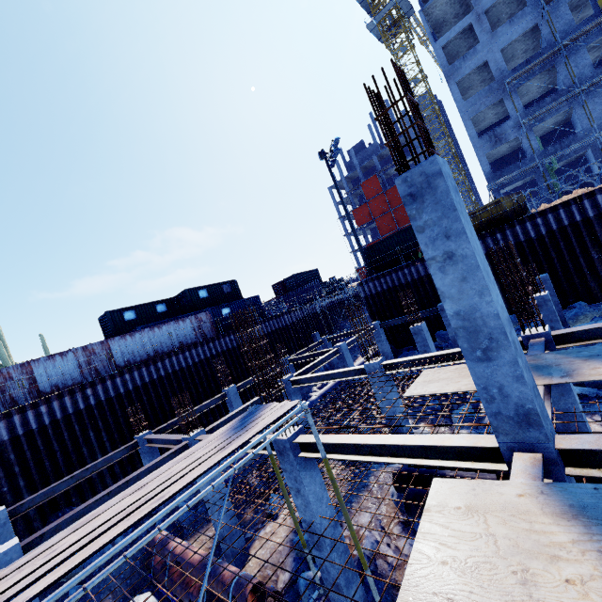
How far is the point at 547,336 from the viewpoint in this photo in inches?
302

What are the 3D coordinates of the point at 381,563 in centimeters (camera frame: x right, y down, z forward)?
(216, 706, 809)

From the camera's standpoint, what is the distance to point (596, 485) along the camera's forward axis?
3170 mm

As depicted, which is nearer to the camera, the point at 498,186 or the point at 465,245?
the point at 465,245

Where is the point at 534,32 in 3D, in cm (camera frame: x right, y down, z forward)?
(2203, -2532, 2838)

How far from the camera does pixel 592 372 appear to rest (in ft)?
17.2

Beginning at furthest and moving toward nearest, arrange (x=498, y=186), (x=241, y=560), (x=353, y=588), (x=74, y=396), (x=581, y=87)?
(x=498, y=186), (x=581, y=87), (x=74, y=396), (x=241, y=560), (x=353, y=588)

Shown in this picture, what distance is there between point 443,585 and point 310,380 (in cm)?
1081

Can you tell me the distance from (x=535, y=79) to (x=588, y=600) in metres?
40.8

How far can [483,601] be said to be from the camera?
253 cm

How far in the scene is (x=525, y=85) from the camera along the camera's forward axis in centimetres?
2911

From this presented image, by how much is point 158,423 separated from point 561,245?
83.7 ft

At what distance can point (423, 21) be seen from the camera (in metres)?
31.5

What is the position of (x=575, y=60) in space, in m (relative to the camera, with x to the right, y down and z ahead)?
(23.14, -20.29, 25.41)

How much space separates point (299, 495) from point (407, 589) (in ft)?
16.1

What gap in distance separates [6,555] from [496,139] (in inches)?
1609

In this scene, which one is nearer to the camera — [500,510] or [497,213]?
[500,510]

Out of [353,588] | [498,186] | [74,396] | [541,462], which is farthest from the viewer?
[498,186]

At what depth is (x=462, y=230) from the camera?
13.0 feet

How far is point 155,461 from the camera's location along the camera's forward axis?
379 inches

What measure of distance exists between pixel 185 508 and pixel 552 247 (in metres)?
21.0

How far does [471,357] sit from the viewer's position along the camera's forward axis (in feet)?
13.8

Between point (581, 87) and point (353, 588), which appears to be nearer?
point (353, 588)
